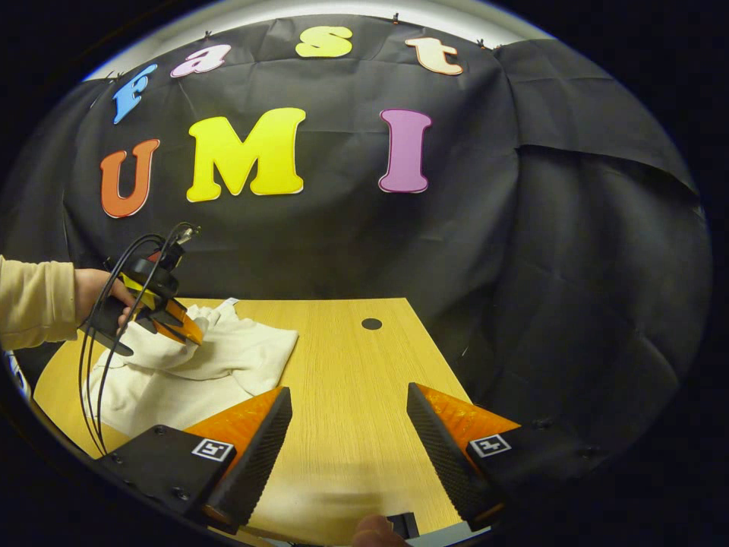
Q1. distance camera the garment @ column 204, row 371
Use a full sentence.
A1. Relative to the camera, the garment @ column 204, row 371 sits at a depth of 36.8 centimeters.

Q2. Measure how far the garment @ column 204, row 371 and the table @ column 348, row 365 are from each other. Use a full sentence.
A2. The garment @ column 204, row 371 and the table @ column 348, row 365 sit about 30.4 centimeters from each other.

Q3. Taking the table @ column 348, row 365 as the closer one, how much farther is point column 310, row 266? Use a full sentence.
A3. Along the depth axis, point column 310, row 266 lies beyond the table @ column 348, row 365 by 25.0 centimeters.

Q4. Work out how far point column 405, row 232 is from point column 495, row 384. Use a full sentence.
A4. distance from point column 405, row 232 to point column 495, row 384 is roughly 72.0 centimeters

